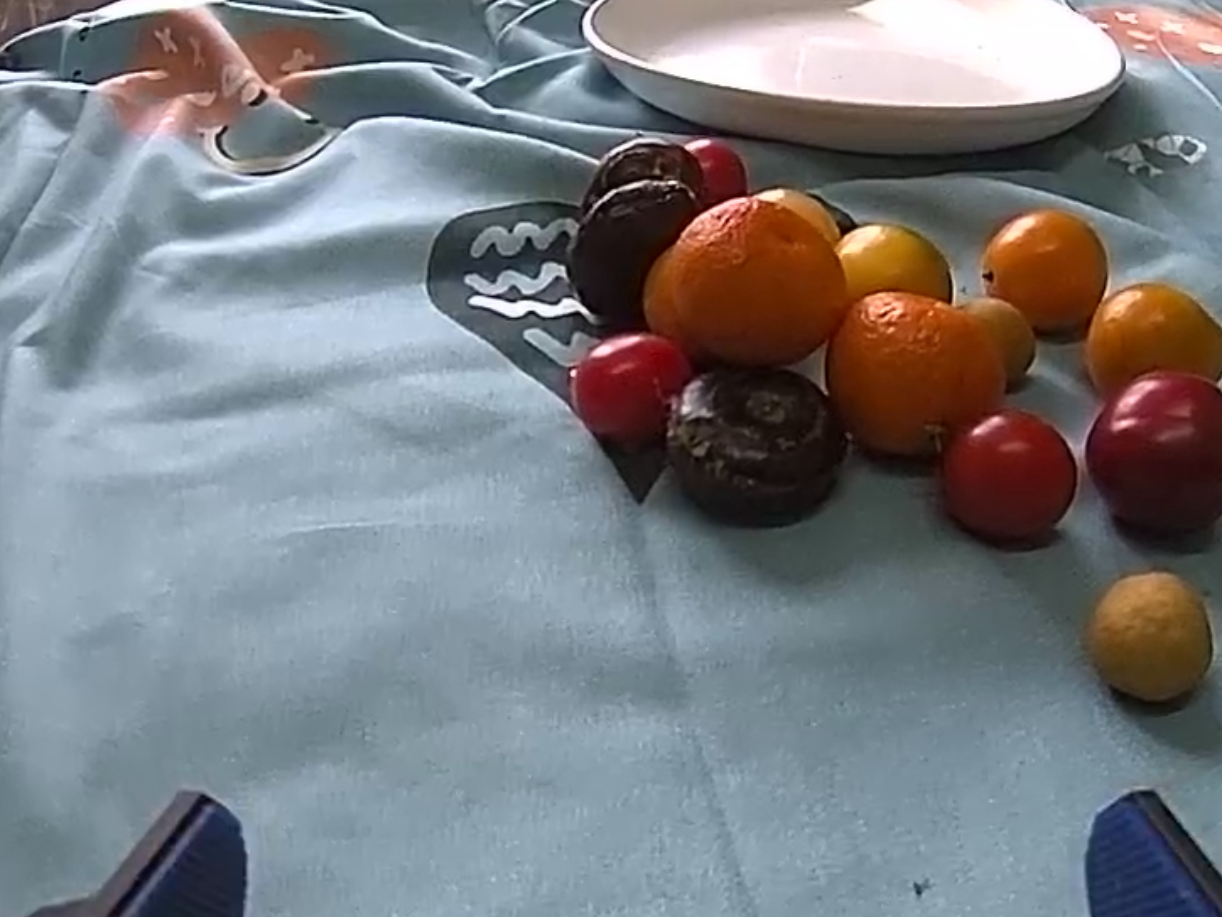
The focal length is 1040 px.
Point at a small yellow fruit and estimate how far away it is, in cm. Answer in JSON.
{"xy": [1145, 639], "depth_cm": 19.1}
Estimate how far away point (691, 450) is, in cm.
24.1
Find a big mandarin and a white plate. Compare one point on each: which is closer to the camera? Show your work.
Big mandarin: at (910, 372), depth ~ 23.9 cm
White plate: at (826, 51), depth ~ 49.3 cm
Depths: 23.9 < 49.3
Answer: big mandarin
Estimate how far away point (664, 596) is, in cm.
23.0
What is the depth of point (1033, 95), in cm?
45.0
